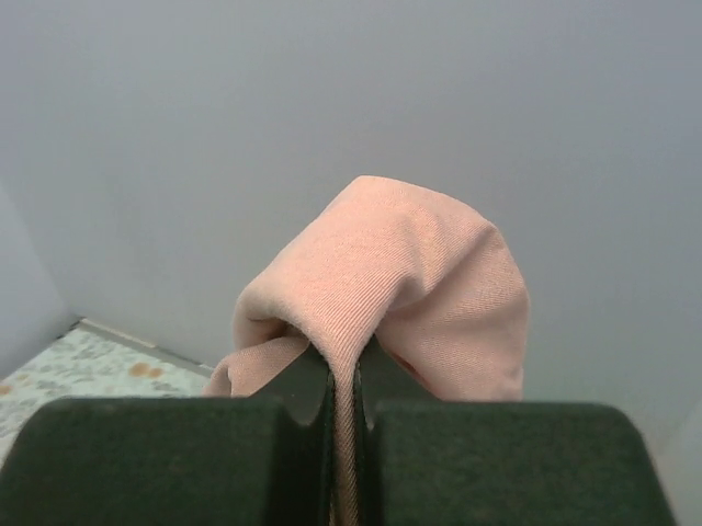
- Distance of the surface at (213,197) from the lens in centimetres? Answer in JSON.
- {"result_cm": 65.0}
- Distance of the surface at (6,163) from the lens in centimetres? Answer in JSON.
- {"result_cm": 81.4}
- Distance of the surface at (126,294) from the lens in centimetres? Answer in JSON.
- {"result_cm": 89.7}
- Distance of the surface at (483,59) from the lens in centimetres? Answer in JSON.
- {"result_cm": 40.6}
- Distance of the surface at (455,346) from the lens in centimetres? Answer in JSON.
- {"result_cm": 16.6}
- Distance of the surface at (497,374) from the lens in centimetres? Answer in JSON.
- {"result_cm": 17.6}
